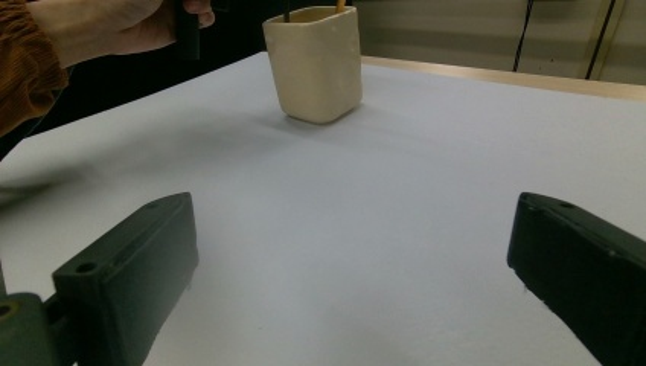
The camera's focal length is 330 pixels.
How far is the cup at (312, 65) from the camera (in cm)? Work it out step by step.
Real size ≈ 9.8 cm
Edge pixels: (273, 74), (360, 56)
Size in pixels = √((360 - 273)² + (74 - 56)²) = 89 px
Depth = focal length × real size / size in pixels = 330 × 9.8 / 89 = 36.3 cm
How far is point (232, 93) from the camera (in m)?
0.52
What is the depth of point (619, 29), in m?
1.09
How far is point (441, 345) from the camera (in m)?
0.16
